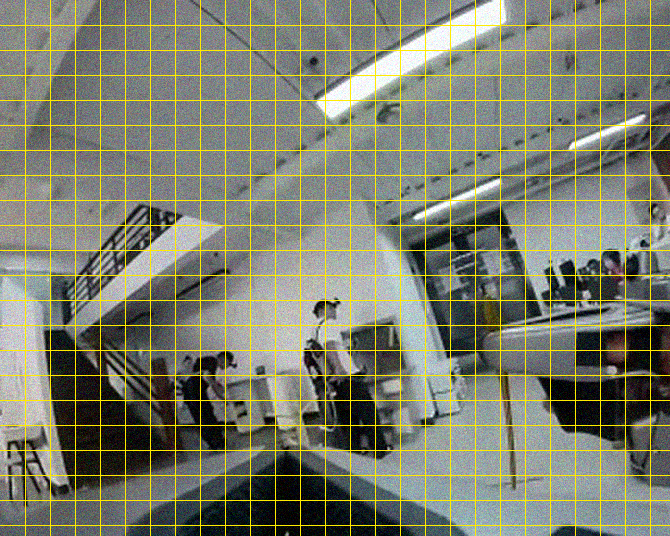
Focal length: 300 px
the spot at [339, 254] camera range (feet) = 13
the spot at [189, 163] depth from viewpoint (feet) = 7
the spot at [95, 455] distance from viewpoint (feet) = 8
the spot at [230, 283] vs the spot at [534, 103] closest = spot at [534, 103]
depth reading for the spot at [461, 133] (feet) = 10
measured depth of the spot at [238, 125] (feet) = 7
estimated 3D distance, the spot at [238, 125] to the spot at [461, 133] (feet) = 8
